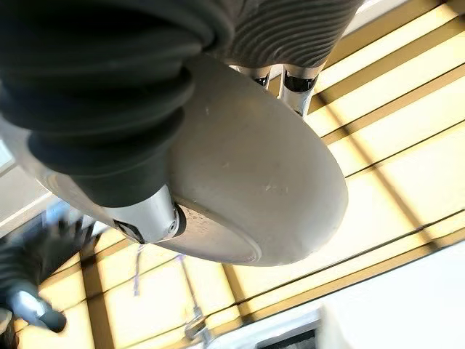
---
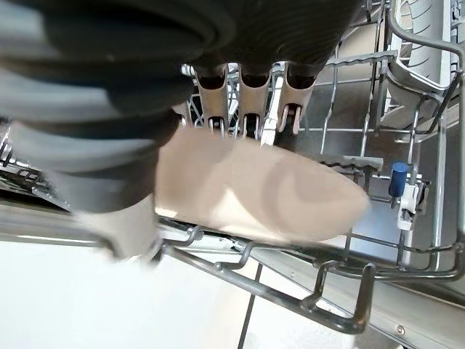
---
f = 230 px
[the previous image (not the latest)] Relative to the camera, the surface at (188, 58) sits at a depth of 6 cm.
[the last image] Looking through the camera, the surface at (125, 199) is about 8 cm away.
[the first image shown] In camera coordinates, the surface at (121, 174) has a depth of 7 cm.
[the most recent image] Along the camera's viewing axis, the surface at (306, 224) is 16 cm out.
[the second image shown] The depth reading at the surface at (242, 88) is 12 cm.
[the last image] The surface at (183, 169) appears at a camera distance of 13 cm.
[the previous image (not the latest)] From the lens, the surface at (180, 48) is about 5 cm away.
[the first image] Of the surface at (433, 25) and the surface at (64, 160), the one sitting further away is the surface at (433, 25).
